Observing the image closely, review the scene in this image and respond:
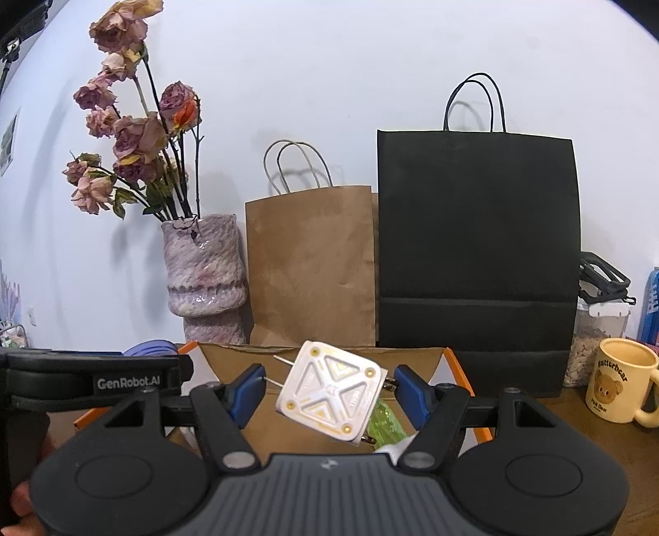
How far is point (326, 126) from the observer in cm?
42.8

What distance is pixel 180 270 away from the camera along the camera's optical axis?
0.410m

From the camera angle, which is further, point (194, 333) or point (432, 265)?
point (194, 333)

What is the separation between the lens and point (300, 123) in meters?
0.437

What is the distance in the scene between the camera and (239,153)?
1.563 feet

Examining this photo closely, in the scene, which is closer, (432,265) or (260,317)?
(432,265)

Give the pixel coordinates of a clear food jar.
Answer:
(592, 342)

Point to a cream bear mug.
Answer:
[618,384]

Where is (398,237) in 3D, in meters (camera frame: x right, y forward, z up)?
(0.076, 0.337, 0.068)

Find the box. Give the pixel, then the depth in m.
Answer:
(453, 363), 0.295 m

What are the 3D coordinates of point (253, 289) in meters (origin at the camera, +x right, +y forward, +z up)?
(-0.123, 0.475, 0.014)

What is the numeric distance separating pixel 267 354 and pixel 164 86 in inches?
24.34

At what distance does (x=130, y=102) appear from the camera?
1.696 feet

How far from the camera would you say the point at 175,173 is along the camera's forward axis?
0.408 meters

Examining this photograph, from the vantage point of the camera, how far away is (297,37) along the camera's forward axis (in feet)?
1.293

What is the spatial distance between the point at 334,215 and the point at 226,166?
245 mm

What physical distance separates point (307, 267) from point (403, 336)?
160 millimetres

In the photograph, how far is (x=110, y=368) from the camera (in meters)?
0.095

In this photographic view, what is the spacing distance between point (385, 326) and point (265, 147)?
1.150 ft

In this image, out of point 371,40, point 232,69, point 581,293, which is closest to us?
point 581,293
